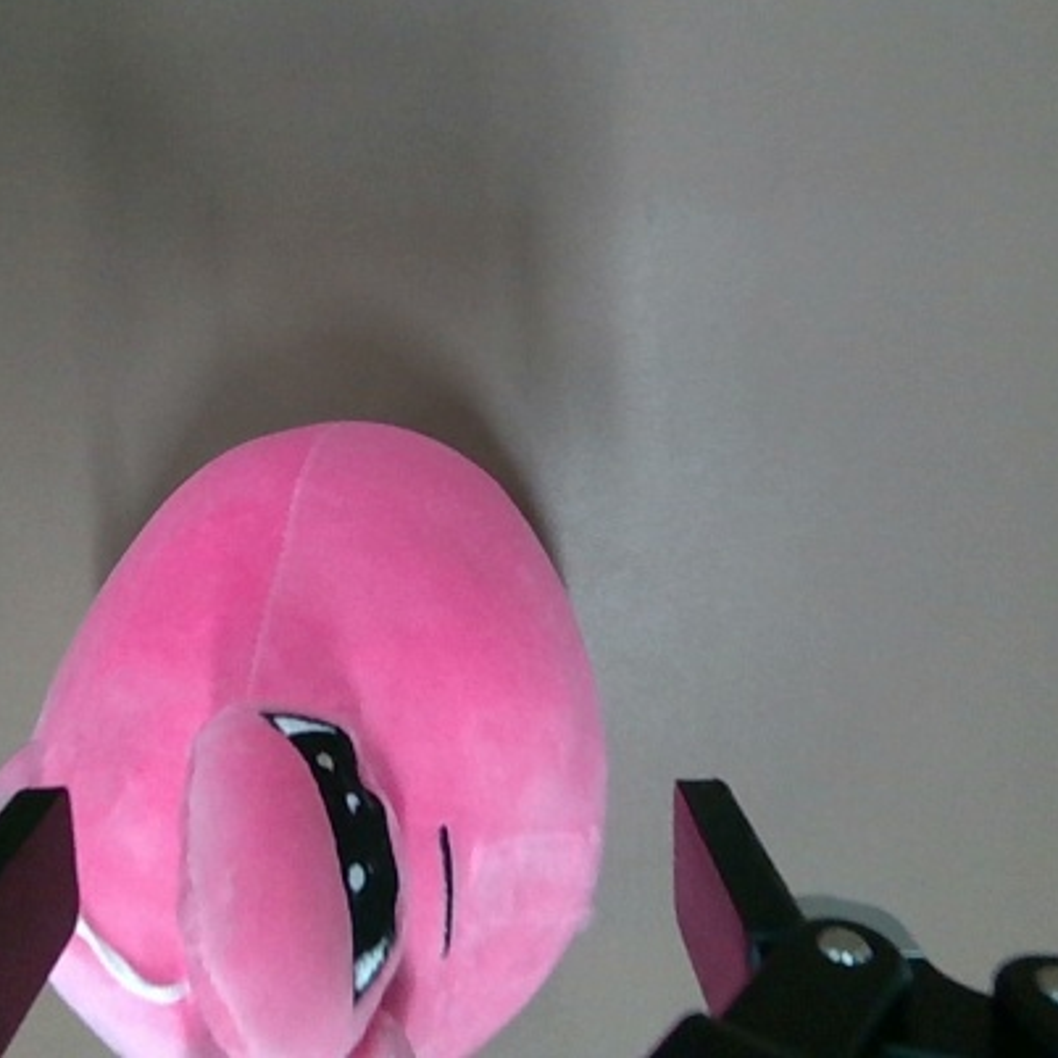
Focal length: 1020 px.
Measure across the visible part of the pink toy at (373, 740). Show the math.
Real size ≈ 14.5 cm
Endpoints: (32, 740), (601, 740)
Size in pixels = 601 − 32 = 569 px
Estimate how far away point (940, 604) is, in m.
0.34
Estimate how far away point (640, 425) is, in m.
0.34
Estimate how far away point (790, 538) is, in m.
0.34
